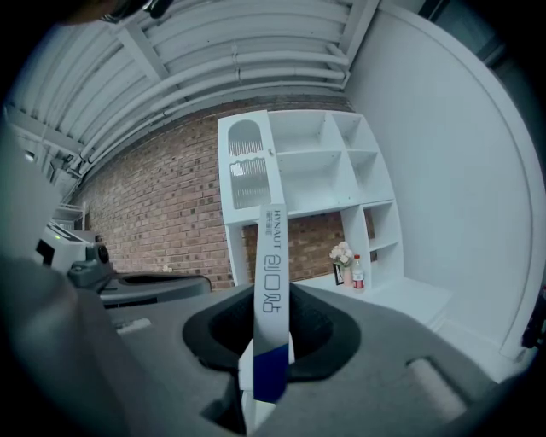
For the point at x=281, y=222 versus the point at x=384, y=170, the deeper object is the point at x=384, y=170.
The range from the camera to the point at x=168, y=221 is 895 millimetres.
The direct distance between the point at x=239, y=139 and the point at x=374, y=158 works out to 876 millimetres.
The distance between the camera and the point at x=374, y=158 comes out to 693 millimetres.
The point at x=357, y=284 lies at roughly 610 millimetres from the camera.
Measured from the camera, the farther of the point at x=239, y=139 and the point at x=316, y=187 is the point at x=316, y=187.
